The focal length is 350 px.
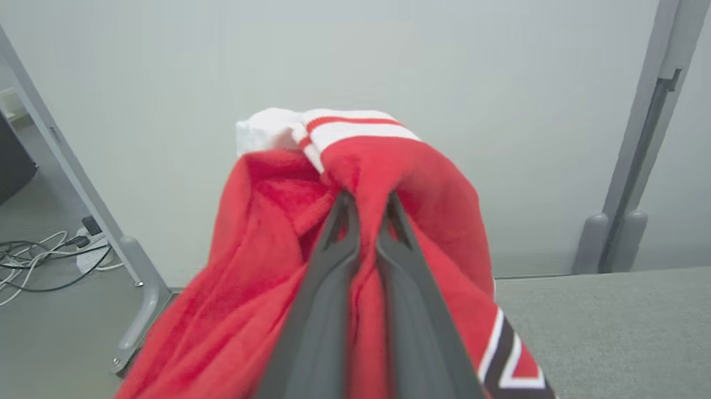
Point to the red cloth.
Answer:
(264, 298)

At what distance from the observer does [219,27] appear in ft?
1.630

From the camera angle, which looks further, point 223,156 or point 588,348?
point 223,156

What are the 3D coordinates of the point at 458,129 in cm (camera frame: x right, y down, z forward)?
(16.9, -11.4, 54.4)

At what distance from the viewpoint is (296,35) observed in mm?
490

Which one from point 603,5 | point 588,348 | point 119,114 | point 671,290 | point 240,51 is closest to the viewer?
point 588,348

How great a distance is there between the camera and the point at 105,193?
72.9 centimetres

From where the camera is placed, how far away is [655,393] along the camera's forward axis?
10.24 inches

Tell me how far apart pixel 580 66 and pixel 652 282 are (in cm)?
30.4

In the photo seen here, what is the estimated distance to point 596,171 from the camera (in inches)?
21.90

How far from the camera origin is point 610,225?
0.623 metres

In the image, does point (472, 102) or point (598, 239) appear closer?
point (472, 102)

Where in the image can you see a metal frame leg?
(137, 283)

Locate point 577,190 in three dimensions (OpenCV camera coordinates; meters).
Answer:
(0.393, -0.016, 0.584)

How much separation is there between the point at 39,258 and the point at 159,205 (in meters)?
0.783

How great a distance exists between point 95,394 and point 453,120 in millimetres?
913

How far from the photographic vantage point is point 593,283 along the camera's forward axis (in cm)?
37.2

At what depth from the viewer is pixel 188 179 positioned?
2.217 ft

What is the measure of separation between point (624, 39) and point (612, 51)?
0.020 metres
